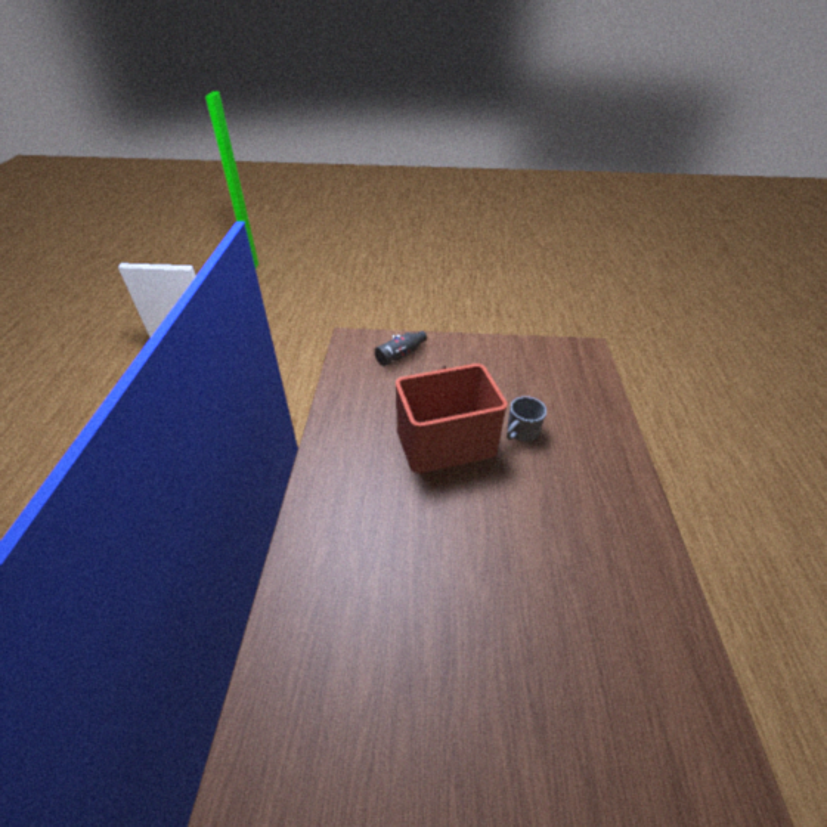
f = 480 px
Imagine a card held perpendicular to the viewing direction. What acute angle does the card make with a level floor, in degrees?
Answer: 45°
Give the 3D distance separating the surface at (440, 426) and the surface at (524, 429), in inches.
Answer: 9 in
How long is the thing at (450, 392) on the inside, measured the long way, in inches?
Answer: 7 in
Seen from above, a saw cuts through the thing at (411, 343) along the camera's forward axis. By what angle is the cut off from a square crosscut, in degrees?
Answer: 40°
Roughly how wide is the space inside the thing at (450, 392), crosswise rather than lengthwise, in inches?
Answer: 5 in
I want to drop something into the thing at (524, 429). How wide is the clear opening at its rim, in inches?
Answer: 3 in
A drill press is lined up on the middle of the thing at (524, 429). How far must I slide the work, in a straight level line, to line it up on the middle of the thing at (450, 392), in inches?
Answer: 7 in
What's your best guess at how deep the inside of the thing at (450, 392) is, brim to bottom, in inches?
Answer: 5 in
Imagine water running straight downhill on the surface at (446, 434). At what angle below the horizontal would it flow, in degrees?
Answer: 90°
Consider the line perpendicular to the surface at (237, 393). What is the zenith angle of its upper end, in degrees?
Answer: 90°
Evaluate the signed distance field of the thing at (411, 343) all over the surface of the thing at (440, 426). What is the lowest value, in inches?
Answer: 8 in
